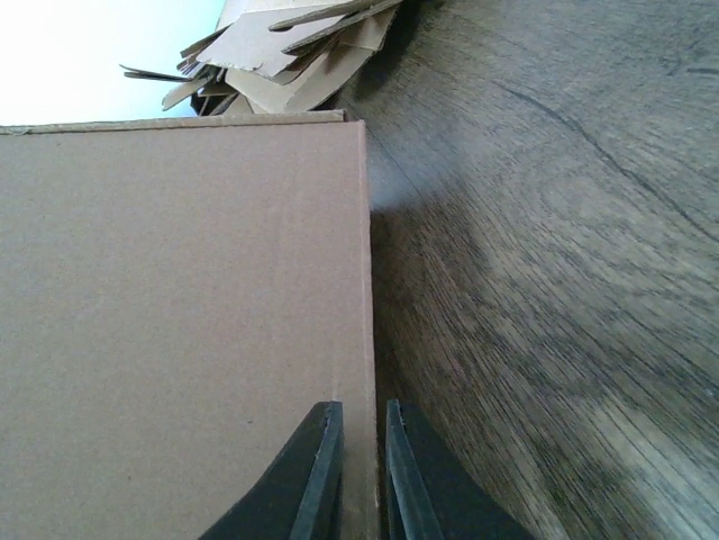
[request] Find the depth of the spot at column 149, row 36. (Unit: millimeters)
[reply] Approximately 638 mm.
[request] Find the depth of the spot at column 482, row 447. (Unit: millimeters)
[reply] Approximately 108 mm.
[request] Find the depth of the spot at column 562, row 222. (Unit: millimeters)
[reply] Approximately 105 mm.
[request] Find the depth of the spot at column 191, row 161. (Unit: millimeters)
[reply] Approximately 142 mm.
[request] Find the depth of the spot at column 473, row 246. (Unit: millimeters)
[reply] Approximately 130 mm.
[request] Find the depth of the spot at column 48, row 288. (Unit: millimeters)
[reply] Approximately 121 mm.
